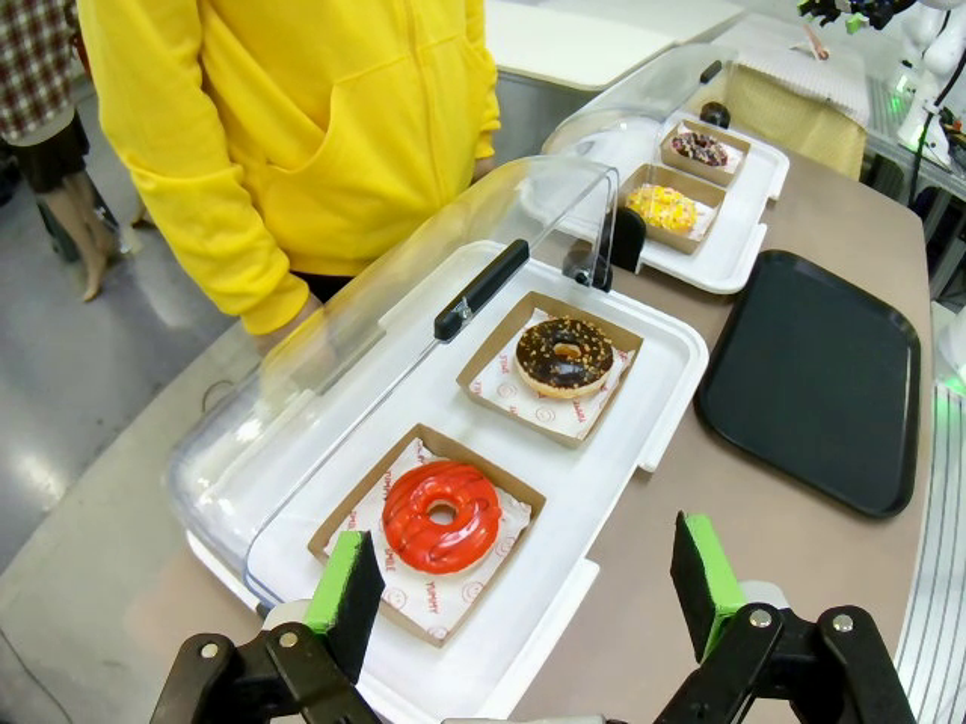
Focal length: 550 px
Farther one, the bright yellow hoodie or the red-iced donut at (x=433, y=546)?
The bright yellow hoodie.
Before I do anything, I need to know how wide the red-iced donut at (x=433, y=546) is.
9 centimetres.
